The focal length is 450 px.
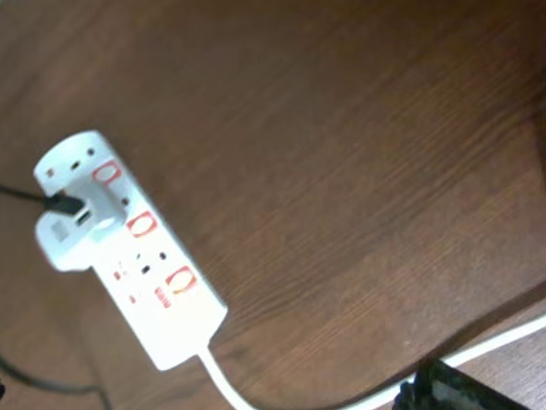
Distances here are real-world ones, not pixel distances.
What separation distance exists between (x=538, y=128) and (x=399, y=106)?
94 millimetres

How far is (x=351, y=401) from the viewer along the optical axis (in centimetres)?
32.9

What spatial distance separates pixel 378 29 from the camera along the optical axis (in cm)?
37.5

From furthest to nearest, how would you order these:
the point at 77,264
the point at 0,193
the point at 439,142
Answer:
the point at 0,193 > the point at 439,142 > the point at 77,264

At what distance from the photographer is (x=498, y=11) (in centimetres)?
36.5

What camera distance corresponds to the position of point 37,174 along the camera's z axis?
1.183ft

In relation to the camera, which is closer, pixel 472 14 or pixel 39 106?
pixel 472 14

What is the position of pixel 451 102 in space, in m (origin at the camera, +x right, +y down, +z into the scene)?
(0.131, -0.076, 0.357)

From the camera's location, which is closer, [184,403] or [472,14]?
[184,403]

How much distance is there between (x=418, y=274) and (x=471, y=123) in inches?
4.65

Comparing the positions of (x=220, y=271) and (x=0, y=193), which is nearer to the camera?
(x=220, y=271)

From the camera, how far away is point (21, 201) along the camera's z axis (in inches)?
15.33

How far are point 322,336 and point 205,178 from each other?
0.155m

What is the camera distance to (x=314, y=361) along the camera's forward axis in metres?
0.336

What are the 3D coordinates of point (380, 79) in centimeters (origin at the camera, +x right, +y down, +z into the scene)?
(8.2, -9.8, 36.7)

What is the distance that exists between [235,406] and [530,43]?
1.125 feet

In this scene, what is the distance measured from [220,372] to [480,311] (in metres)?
0.187

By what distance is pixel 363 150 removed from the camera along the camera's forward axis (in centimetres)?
35.9

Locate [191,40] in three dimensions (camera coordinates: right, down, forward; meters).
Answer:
(-0.073, -0.147, 0.395)

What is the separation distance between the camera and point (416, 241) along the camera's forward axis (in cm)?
34.3

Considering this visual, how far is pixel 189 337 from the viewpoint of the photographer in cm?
32.7

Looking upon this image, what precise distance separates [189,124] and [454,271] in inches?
9.25

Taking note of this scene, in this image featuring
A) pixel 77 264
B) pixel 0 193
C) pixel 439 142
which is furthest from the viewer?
pixel 0 193
